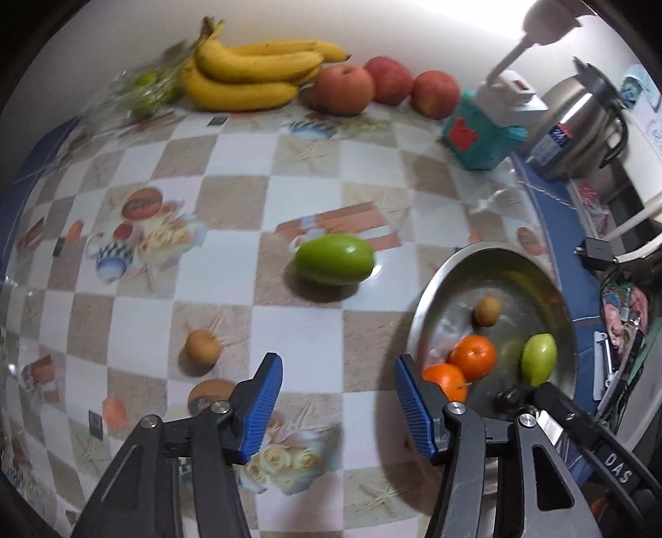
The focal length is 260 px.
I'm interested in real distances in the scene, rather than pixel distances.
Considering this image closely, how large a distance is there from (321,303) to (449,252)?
0.13 m

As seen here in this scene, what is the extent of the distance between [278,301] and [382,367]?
91 mm

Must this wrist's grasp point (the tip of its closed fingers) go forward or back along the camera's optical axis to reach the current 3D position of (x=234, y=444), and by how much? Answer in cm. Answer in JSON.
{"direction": "back", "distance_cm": 6.6}

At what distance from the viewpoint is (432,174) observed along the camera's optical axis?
24.7cm

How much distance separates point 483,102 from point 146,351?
39.1 centimetres

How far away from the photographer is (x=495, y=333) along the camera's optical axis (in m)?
0.21

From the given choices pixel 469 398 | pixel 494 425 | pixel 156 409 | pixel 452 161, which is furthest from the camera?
pixel 452 161

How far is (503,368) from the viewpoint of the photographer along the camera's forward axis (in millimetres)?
198

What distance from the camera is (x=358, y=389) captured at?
0.17m

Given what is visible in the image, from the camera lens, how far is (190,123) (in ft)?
0.72

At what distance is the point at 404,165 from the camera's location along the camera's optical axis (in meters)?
0.24

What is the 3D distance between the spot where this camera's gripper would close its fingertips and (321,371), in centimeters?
5.0

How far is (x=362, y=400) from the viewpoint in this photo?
173 millimetres

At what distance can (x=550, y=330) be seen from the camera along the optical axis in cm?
20.9

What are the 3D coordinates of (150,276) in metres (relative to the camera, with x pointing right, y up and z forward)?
(-0.153, 0.013, 0.170)

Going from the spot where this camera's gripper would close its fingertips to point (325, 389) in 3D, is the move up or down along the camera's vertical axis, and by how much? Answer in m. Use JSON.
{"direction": "down", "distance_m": 0.034}

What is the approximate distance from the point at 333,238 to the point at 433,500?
23.5 cm

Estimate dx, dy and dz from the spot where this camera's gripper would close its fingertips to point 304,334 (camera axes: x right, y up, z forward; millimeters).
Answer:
(-22, 4, 49)

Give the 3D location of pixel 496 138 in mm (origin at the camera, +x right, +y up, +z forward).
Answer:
(181, 173, 205)

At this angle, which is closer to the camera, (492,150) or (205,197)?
(205,197)

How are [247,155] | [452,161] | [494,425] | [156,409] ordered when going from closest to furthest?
[494,425] < [156,409] < [247,155] < [452,161]

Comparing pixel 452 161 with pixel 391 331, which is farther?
pixel 452 161

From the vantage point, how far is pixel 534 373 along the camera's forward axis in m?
0.17

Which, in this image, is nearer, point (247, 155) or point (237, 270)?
point (237, 270)

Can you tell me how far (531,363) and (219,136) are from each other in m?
0.39

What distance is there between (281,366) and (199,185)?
0.19m

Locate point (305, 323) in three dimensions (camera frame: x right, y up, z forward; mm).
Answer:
(-22, -23, 182)
